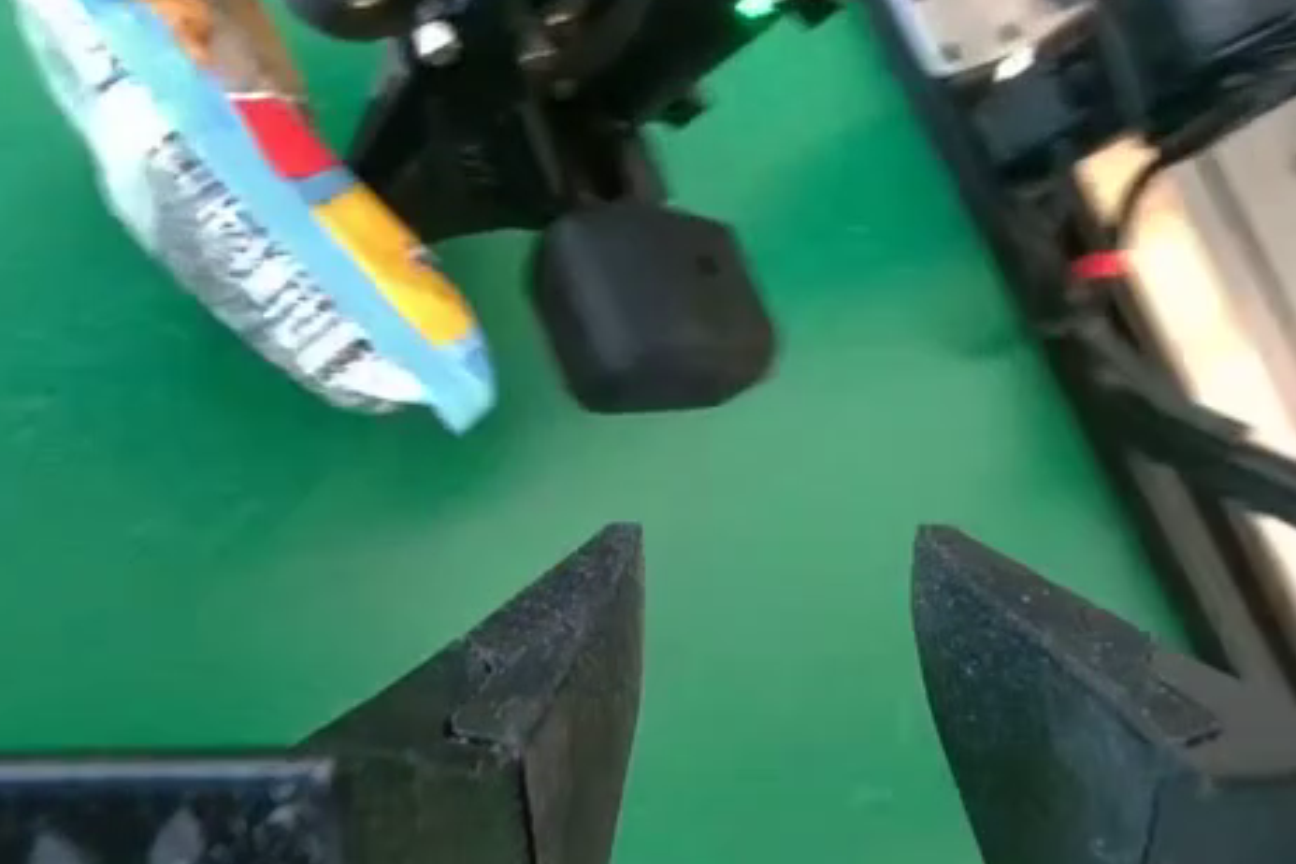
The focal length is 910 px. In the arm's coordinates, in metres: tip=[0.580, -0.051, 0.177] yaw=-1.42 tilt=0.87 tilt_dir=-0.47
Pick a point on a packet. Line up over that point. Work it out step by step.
Packet: pixel (237, 200)
Where the gripper would land: (376, 640)
Offset right in the picture ≈ -0.059 m
Offset up in the picture ≈ 0.063 m
Picture right, in the arm's axes = (cos(yaw), sin(yaw)) = (cos(-1.42), sin(-1.42)) = (0.150, -0.989)
Picture up, in the arm's axes = (-sin(yaw), cos(yaw)) = (0.989, 0.150)
Move = offset right × picture right + offset up × picture up = -0.059 × (0.150, -0.989) + 0.063 × (0.989, 0.150) = (0.053, 0.068) m
Target = tip + move = (0.580, -0.051) + (0.053, 0.068) = (0.633, 0.017) m
Length of the move = √(0.053² + 0.068²) = 0.086 m
Lined up before the move (within 0.02 m)? 0.086 ≥ 0.02, so no
